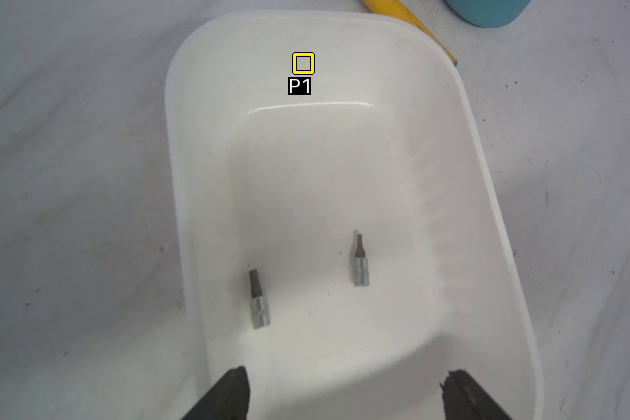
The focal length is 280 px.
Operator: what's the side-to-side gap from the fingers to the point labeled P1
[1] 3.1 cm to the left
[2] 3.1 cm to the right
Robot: 1
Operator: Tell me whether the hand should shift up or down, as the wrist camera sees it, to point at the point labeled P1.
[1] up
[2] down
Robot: 1
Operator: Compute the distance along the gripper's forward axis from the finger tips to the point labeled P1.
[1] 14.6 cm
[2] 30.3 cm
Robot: 1
